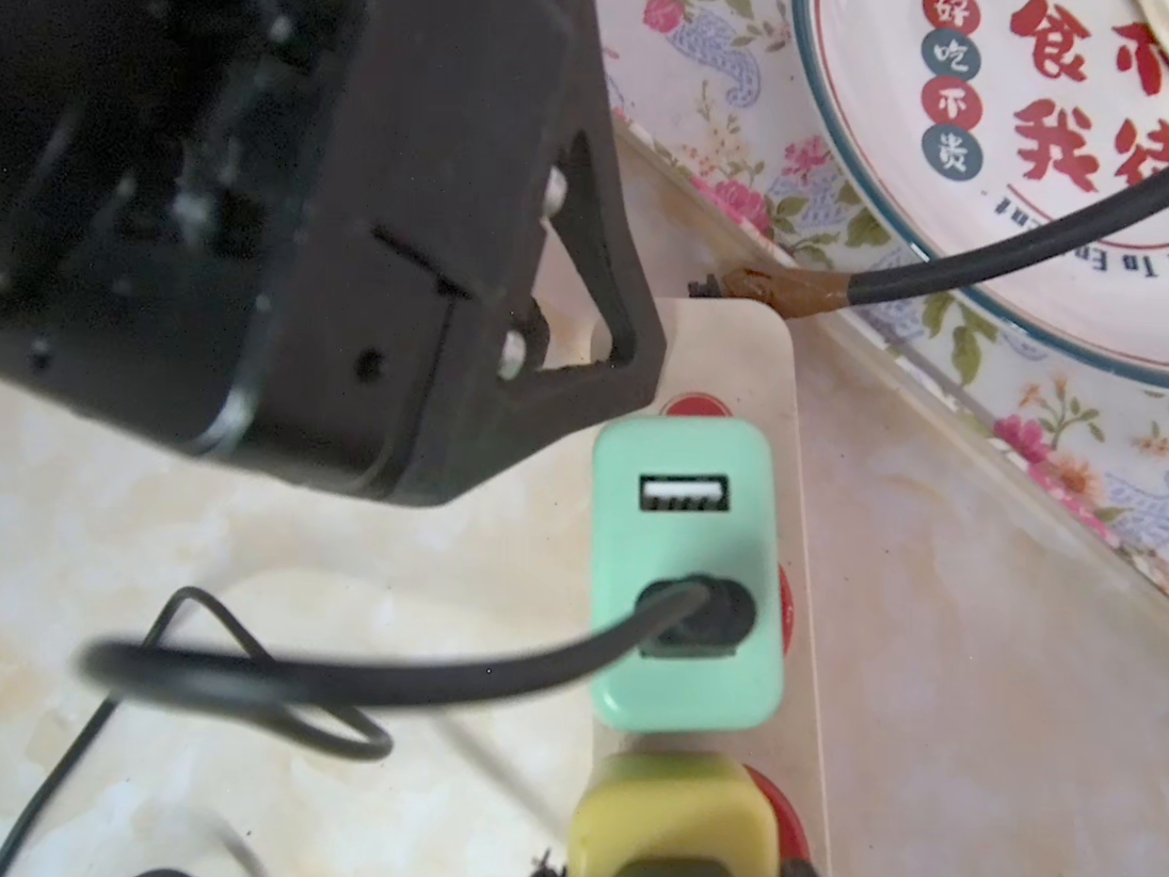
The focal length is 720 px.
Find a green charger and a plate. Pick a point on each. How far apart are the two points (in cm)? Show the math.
Green charger: at (683, 469), depth ~ 10.0 cm
Plate: at (1003, 101), depth ~ 21.5 cm
Offset across the image ~ 14.5 cm
Depth offset = 21.5 - 10.0 = 11.5 cm
Distance = sqrt(offset across the image**2 + depth offset**2) = sqrt(14.5**2 + 11.5**2) = 18.5 cm
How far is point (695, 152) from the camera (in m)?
0.207
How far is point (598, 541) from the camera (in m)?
0.097
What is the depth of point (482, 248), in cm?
7.2
